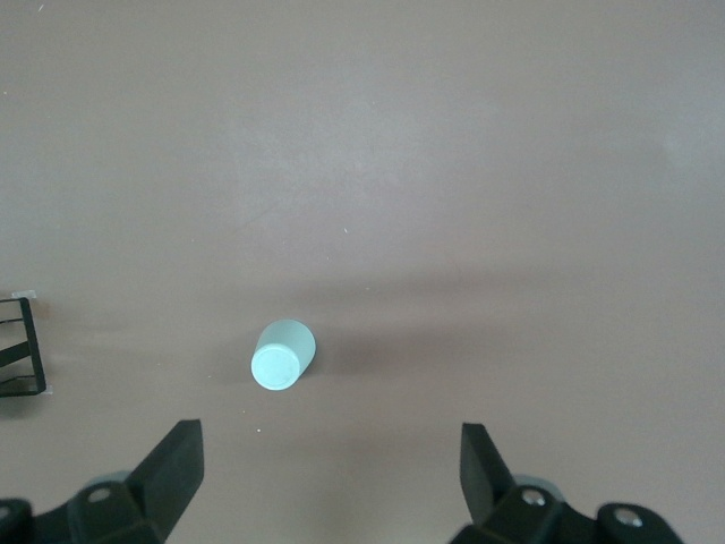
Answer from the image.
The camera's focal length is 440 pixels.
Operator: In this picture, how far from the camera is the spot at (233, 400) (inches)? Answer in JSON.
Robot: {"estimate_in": 23.5}
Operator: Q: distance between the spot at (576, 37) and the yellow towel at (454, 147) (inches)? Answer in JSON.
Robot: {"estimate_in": null}
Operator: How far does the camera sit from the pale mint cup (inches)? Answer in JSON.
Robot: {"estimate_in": 19.6}
